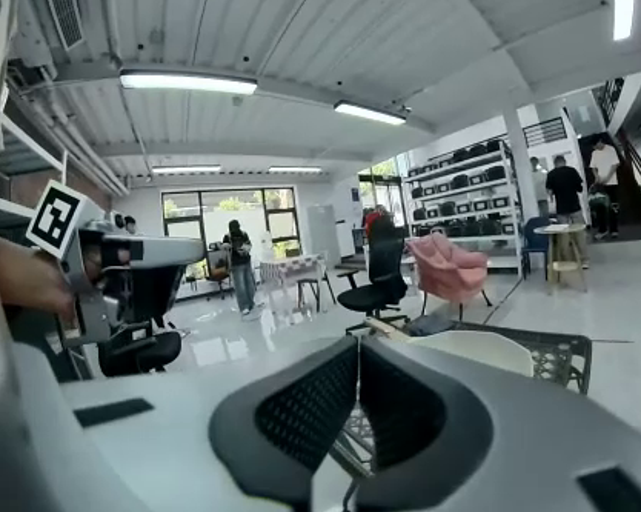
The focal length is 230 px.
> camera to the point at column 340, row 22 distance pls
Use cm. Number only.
147.3
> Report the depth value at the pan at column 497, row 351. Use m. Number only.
0.457
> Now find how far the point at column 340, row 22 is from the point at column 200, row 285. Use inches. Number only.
228.3
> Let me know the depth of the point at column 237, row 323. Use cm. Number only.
340.3
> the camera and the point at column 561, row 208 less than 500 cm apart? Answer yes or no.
yes
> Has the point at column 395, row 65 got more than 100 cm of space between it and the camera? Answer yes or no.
yes
